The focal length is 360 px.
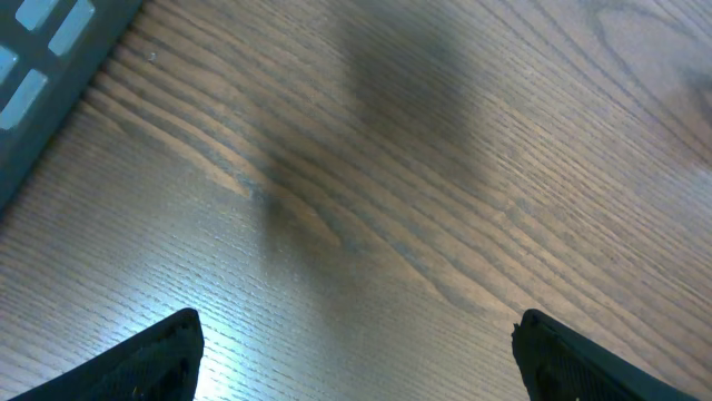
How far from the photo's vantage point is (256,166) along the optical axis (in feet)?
0.690

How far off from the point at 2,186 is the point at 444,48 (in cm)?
25.6

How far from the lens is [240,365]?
19.8 cm

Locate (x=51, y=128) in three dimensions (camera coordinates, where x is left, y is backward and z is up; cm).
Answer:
(15.5, -18.0, 3.6)

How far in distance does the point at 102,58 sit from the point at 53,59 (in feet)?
0.170

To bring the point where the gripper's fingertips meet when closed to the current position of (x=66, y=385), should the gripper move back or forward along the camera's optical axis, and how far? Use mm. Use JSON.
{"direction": "back", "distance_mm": 37}

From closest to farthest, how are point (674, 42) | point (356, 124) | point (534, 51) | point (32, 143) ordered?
1. point (32, 143)
2. point (356, 124)
3. point (534, 51)
4. point (674, 42)

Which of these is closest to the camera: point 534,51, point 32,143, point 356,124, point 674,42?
point 32,143

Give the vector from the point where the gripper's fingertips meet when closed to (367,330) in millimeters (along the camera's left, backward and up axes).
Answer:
(-6, -120, -43)

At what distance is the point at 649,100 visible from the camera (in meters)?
0.282

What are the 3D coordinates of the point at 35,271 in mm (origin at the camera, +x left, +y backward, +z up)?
(164, -181, -36)

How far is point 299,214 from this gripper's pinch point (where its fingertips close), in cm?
12.6

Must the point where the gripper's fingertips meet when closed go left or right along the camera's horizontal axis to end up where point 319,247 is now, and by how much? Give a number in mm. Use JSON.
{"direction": "left", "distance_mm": 22}

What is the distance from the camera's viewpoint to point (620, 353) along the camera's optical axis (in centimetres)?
25.4

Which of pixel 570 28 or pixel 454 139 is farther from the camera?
pixel 570 28

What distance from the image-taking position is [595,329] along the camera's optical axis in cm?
25.1

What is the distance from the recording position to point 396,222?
0.226 meters

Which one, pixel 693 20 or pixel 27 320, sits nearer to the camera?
pixel 27 320

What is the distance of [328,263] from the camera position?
21.4 cm

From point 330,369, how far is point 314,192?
0.339 ft

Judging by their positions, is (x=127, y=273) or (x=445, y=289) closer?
(x=127, y=273)

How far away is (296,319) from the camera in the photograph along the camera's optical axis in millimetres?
207

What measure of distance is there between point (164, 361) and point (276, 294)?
13.0cm

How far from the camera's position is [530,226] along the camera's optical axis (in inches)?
9.73

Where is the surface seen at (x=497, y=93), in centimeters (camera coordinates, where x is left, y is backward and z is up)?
(-9.7, -25.2, 7.5)

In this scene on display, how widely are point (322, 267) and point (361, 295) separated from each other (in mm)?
29

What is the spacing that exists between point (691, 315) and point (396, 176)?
25.3 cm
